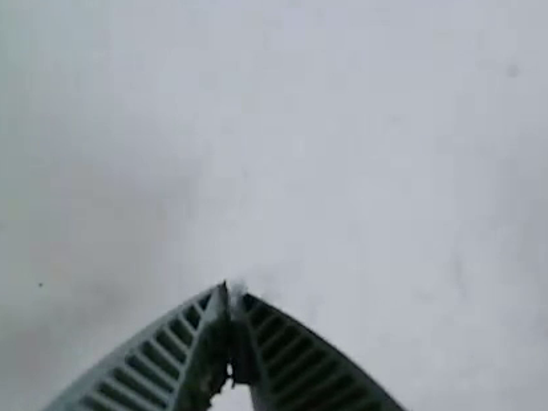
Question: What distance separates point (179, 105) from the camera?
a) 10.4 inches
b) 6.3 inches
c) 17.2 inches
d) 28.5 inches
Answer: b)

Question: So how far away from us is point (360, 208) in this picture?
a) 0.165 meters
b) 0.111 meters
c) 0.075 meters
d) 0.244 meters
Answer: a)

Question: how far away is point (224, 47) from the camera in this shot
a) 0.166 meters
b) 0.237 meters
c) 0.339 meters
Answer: a)

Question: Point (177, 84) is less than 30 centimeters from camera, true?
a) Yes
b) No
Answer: a)

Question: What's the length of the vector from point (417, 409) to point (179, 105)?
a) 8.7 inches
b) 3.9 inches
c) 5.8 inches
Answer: b)

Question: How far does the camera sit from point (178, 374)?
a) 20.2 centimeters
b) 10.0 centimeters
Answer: b)

